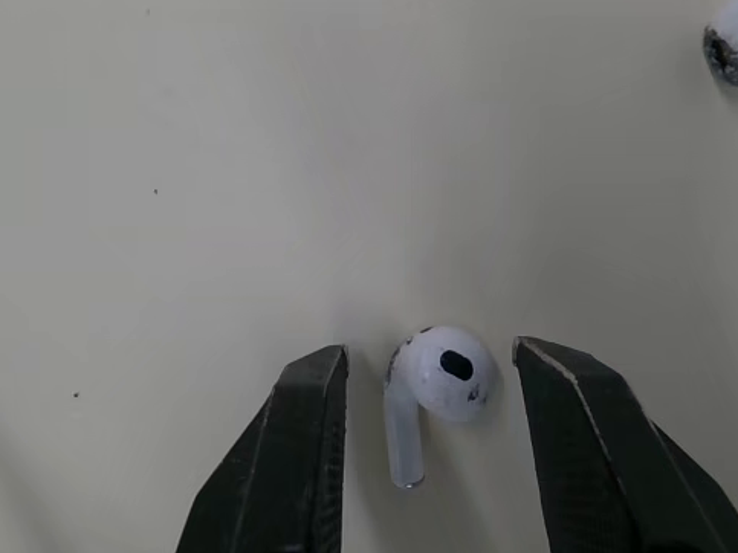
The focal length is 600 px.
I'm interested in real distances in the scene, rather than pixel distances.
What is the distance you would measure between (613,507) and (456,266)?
51mm

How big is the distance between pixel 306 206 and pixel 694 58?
72 millimetres

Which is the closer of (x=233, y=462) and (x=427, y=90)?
(x=233, y=462)

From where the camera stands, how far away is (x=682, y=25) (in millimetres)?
101

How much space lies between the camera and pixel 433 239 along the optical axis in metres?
0.103

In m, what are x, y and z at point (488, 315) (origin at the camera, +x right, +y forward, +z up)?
(0.021, 0.103, -0.007)

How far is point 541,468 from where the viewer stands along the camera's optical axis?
84 mm

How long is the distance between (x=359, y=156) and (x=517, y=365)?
44 mm

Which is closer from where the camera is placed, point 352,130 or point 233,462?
point 233,462

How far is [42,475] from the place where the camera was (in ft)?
0.348

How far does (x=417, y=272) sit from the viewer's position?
10.4 cm

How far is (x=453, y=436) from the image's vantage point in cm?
10.3

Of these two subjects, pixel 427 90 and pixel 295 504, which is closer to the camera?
pixel 295 504

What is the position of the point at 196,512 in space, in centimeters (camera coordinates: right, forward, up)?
(-1.9, 6.4, -2.6)

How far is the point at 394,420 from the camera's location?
0.100m

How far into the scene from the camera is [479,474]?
0.336 feet

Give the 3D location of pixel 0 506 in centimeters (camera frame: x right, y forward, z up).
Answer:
(-6.8, 10.8, -4.2)

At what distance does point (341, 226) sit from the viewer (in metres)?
0.104

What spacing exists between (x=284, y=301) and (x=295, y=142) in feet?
0.091

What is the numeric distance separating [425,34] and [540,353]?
2.23 inches

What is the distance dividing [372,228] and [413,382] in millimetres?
28
